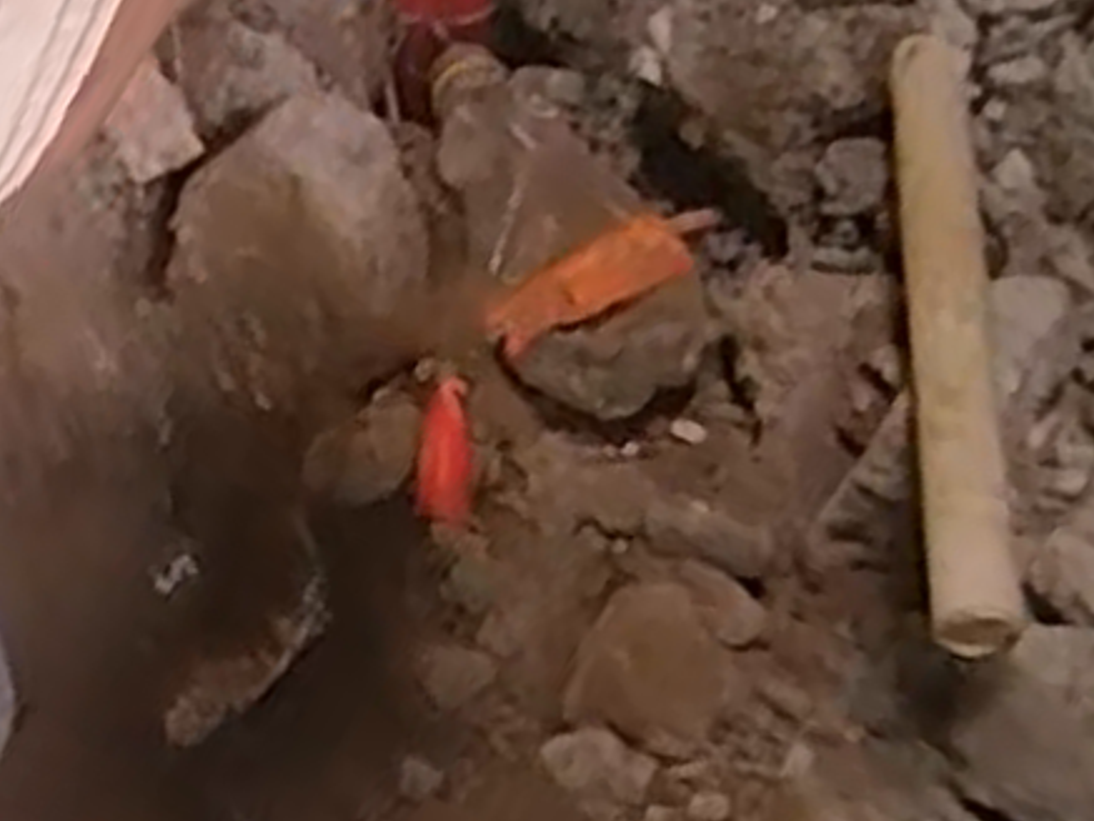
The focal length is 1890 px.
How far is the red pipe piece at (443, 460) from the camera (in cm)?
67.3
